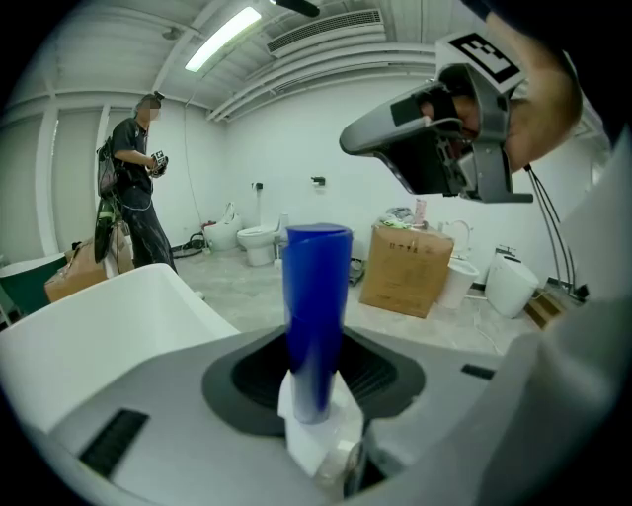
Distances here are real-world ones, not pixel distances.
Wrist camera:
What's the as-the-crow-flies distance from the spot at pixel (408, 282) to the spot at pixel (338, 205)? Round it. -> About 1.3 meters
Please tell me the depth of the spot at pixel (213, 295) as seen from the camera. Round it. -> About 1.1 meters
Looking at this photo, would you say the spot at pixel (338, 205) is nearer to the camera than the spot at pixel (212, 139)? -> Yes
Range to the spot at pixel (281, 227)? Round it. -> About 1.9 meters
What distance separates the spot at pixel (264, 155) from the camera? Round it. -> About 2.1 meters
